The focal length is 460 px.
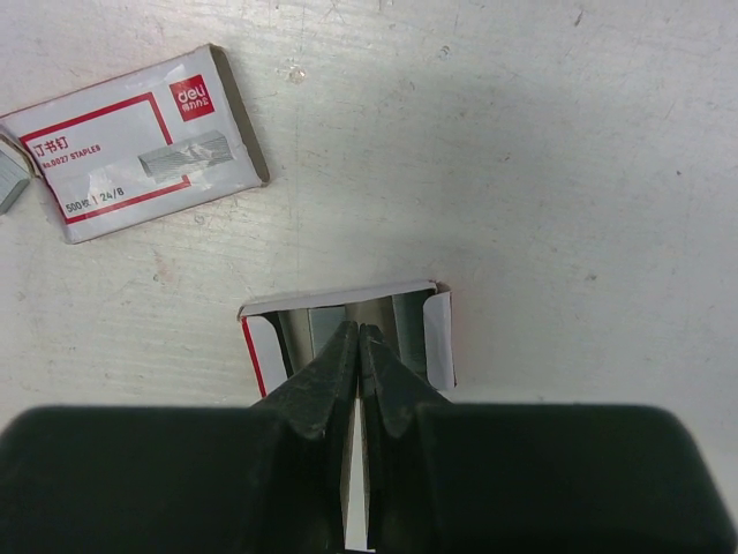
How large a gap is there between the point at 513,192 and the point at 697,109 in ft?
0.191

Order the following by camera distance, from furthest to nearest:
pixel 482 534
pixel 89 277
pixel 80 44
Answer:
pixel 89 277
pixel 80 44
pixel 482 534

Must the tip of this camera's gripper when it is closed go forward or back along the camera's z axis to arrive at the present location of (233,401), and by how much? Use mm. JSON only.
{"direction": "forward", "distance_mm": 24}

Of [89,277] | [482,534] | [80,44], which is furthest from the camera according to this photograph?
[89,277]

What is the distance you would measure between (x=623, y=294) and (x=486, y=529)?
15.3 centimetres

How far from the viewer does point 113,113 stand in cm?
12.4

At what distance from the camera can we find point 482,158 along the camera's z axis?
14.0cm

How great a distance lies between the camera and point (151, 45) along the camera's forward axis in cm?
12.8

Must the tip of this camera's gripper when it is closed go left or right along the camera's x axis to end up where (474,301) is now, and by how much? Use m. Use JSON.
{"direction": "right", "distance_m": 0.040}

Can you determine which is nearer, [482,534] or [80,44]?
[482,534]

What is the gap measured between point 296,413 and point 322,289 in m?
0.082

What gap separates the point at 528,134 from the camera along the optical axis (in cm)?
13.7

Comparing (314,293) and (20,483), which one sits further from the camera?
(314,293)

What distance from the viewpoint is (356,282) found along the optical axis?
15.5cm

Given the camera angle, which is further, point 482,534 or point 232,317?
point 232,317

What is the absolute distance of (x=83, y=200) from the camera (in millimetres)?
132

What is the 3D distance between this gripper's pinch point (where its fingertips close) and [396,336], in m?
0.015

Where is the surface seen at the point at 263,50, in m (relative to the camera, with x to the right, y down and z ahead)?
(-0.029, -0.064, 0.128)

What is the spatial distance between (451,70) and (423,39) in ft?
0.038

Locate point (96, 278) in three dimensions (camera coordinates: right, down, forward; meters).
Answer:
(-0.093, 0.001, 0.154)

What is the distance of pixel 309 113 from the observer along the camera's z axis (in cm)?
13.5

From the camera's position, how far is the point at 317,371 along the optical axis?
0.099m

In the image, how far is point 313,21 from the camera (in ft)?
0.412

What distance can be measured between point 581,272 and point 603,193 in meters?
0.027

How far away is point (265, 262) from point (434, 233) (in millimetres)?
57

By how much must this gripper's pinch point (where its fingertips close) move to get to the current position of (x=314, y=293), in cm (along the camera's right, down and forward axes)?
(-1.5, -1.2, 0.7)

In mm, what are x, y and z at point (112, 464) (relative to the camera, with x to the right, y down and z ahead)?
(-17, 13, 31)
